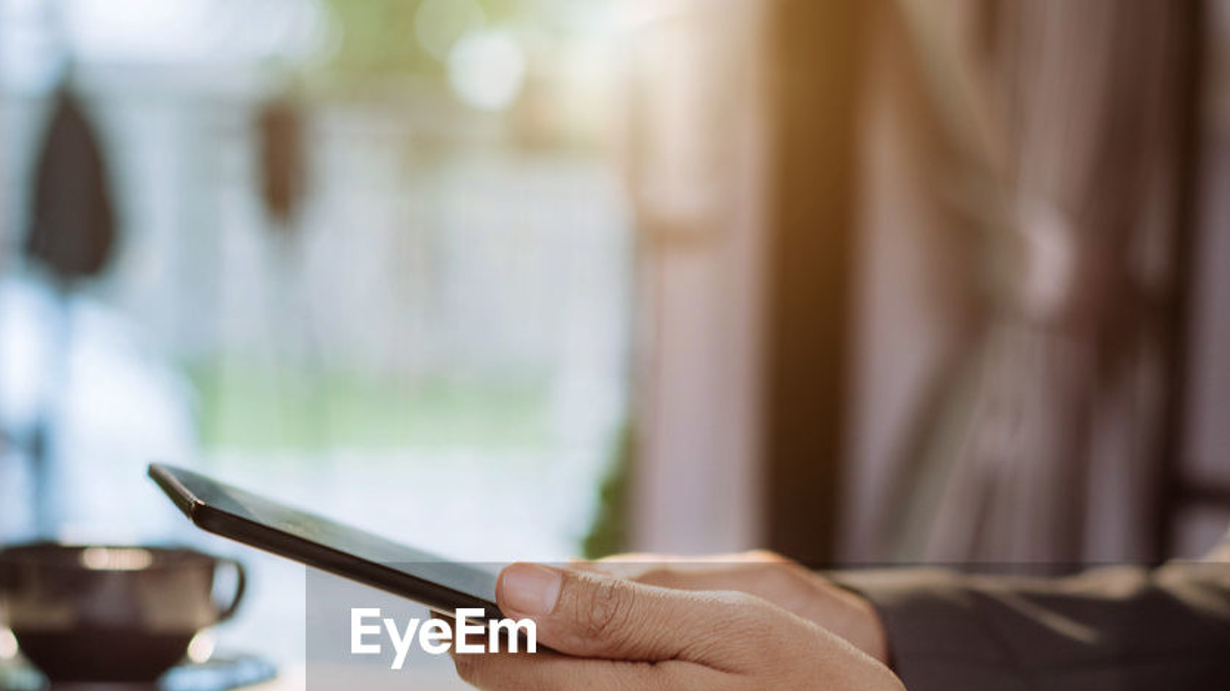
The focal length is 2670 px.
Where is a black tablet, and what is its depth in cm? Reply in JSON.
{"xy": [327, 545], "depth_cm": 67.4}
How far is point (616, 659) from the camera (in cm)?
71.8
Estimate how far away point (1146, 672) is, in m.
1.00
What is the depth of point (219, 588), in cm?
114.1
